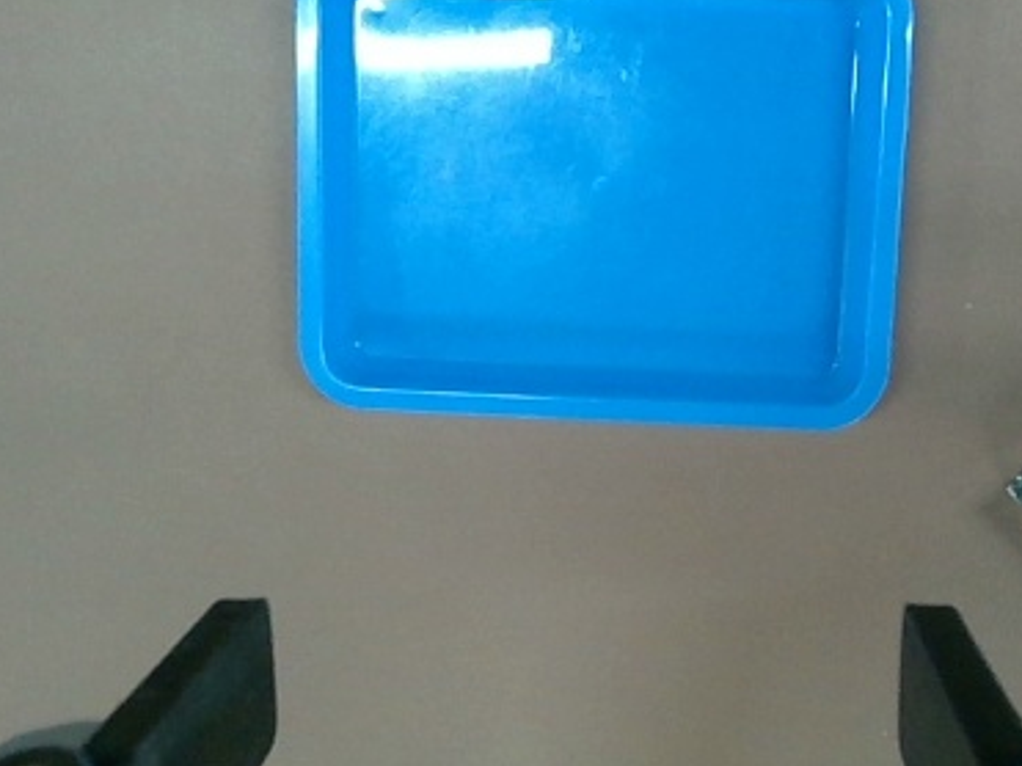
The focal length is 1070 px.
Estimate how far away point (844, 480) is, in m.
0.636
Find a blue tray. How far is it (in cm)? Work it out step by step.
Pixel: (599, 180)
Endpoints: (300, 167), (900, 191)
Apparent size = √((900 - 300)² + (191 - 167)²) = 600 px
True size ≈ 33.2 cm
Depth = focal length · true size / apparent size = 1070 · 33.2 / 600 = 59.2 cm
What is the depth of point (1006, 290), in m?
0.619
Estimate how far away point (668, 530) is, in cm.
64.2
